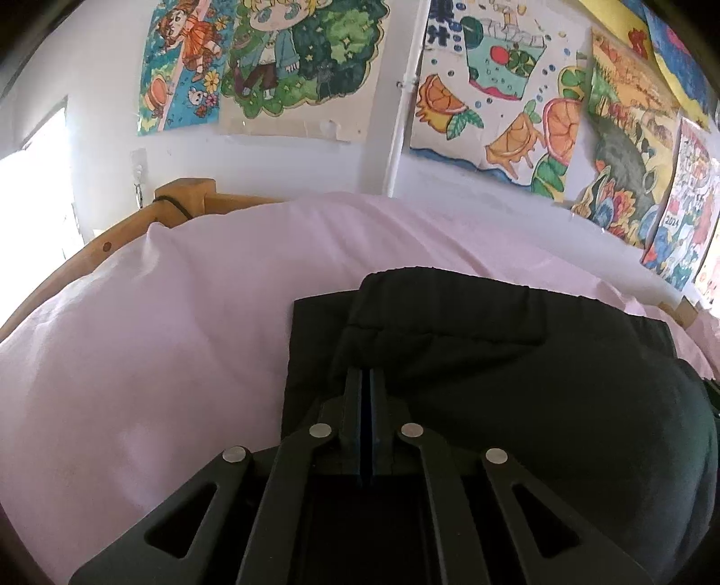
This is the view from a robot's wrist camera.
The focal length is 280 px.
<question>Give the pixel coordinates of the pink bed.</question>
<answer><158, 338></answer>
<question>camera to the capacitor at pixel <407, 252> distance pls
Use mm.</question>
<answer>capacitor not visible</answer>
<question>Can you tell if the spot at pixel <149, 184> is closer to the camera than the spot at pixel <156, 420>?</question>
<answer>no</answer>
